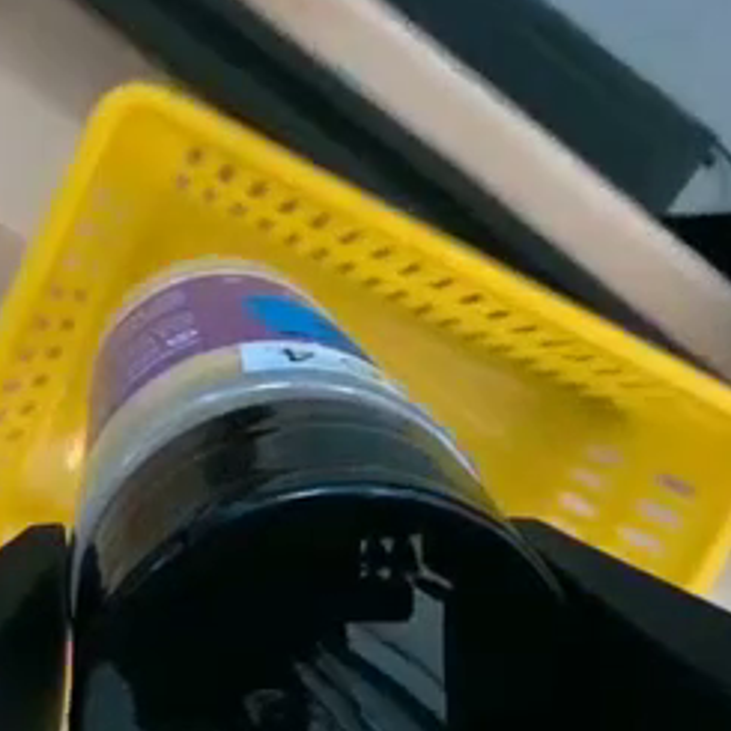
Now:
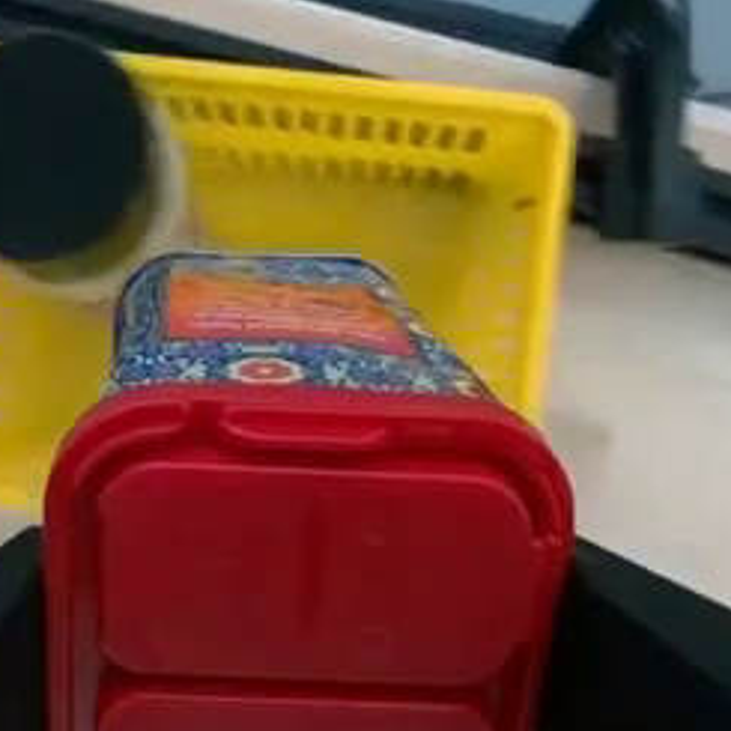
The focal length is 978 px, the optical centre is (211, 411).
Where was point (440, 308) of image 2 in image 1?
[517, 511]
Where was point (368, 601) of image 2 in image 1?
moved
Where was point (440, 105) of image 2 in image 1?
[660, 376]
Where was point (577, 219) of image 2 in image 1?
hidden
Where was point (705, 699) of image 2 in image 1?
on the gripper
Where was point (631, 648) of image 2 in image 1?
on the gripper
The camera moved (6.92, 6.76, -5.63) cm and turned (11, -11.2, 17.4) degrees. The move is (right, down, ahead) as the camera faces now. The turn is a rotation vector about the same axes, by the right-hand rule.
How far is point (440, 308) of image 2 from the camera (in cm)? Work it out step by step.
In image 1: (517, 511)
Lens distortion: small
Without the rotation = (517, 511) rotated by (-11, 11.2, -17.4) degrees = (804, 581)
Parallax in x = 804 - 440 = 364 px
Pixels from centre = 804 - 211 = 593 px
Depth = (focal length * move right - pixels from centre * move ahead) / parallax = (978 * 6.92 - 593 * (-5.63)) / 364 = (6767.76 - (-3338.59)) / 364 = 10106.35 / 364 = 27.8 cm
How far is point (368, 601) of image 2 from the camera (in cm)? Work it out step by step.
In image 1: it moved, so can't triangulate
Depth ≈ 8.3 cm
